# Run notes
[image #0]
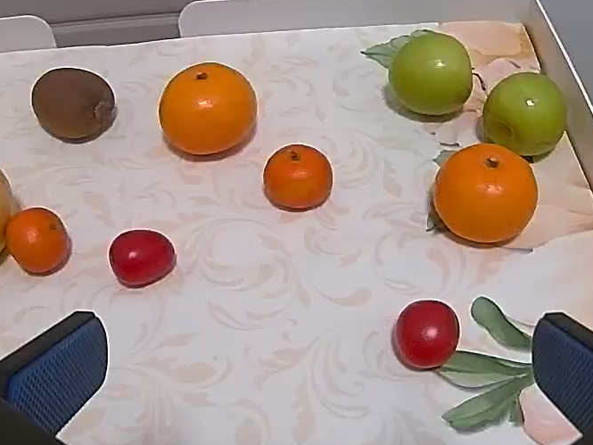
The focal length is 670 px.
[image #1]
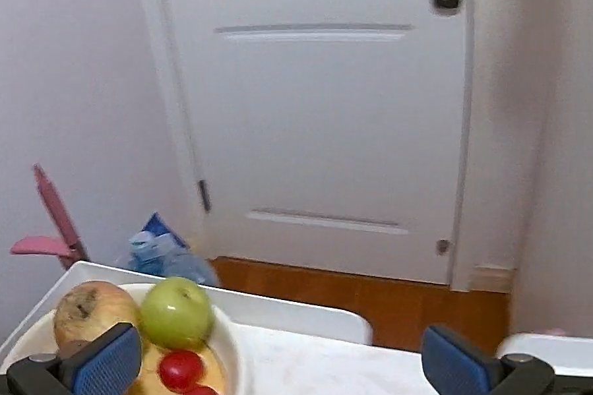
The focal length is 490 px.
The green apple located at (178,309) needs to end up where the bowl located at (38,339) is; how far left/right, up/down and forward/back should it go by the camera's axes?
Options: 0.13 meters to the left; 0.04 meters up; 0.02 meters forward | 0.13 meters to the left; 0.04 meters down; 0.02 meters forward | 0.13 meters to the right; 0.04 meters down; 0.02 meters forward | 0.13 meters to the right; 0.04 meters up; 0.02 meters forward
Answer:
0.13 meters to the left; 0.04 meters down; 0.02 meters forward
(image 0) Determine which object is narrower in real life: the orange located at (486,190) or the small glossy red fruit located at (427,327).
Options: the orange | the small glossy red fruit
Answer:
the small glossy red fruit
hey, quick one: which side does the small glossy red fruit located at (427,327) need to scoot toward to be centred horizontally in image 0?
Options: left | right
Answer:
left
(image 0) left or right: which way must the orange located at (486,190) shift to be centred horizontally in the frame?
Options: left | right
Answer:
left
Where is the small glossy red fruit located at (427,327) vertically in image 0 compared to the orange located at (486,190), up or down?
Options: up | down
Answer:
down
